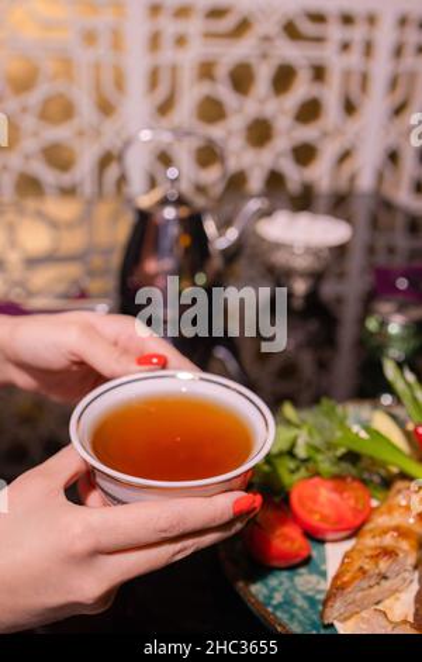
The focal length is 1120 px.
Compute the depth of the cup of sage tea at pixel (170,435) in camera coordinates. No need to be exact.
64 cm
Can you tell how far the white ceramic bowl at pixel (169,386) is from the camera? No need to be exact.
67 cm
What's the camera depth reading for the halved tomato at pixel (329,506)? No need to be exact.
74 cm
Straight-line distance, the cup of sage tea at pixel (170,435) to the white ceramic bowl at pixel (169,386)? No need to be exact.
4 cm
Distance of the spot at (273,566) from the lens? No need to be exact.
72 cm
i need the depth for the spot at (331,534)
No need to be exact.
74 cm
